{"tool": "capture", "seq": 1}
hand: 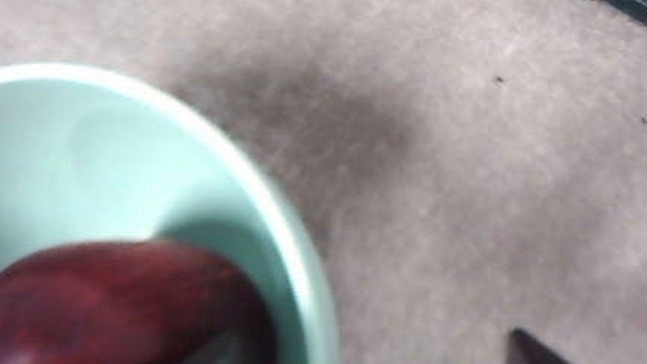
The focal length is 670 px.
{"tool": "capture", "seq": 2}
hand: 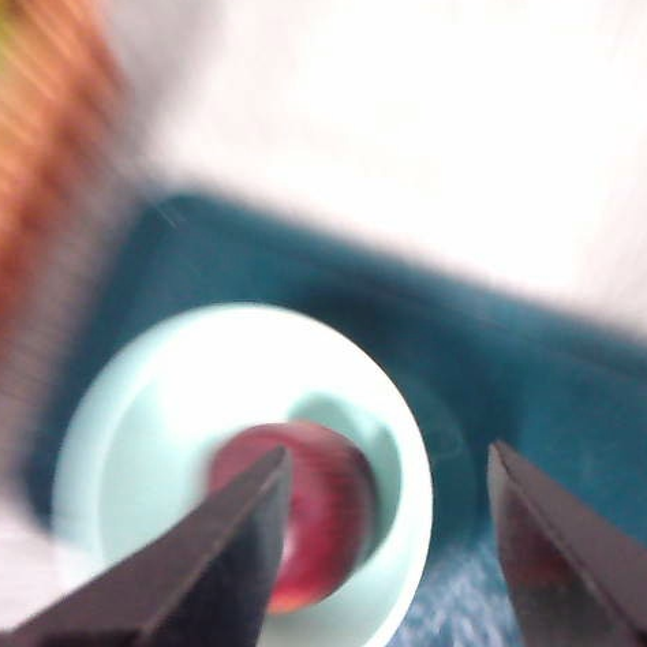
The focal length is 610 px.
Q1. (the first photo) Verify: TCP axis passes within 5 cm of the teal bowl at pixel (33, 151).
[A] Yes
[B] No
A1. [B] No

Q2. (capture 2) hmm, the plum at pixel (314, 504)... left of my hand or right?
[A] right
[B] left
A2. [B] left

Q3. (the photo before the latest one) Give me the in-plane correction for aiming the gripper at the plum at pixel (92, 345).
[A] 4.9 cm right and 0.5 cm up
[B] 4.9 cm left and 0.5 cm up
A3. [B] 4.9 cm left and 0.5 cm up

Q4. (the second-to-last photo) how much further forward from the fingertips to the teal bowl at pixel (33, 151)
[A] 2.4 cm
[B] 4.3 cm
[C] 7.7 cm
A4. [B] 4.3 cm

